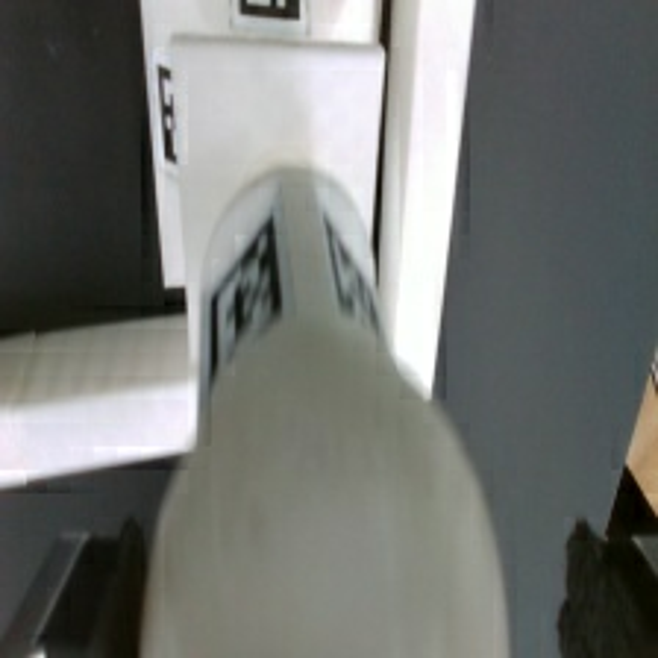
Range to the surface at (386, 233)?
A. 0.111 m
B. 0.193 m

B.

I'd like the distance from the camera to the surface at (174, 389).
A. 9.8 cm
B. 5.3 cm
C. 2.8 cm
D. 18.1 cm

D.

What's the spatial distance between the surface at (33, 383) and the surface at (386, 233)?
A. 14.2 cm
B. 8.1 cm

A.

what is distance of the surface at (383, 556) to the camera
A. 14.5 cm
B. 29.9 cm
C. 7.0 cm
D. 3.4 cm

C.

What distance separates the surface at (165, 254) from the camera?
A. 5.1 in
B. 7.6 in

B.

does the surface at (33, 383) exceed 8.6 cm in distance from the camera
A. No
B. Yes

B.

